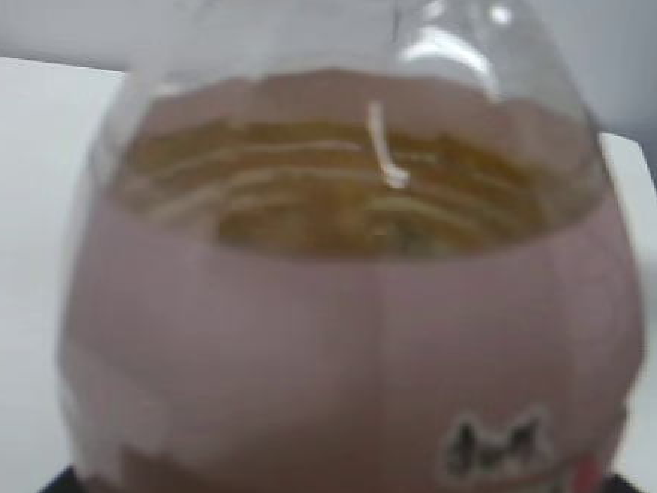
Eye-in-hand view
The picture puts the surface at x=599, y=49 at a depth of 465 mm.
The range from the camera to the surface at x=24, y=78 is 523 mm.
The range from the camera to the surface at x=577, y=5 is 456 mm.
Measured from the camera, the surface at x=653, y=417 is 259 mm away.
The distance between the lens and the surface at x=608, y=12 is 453 mm.
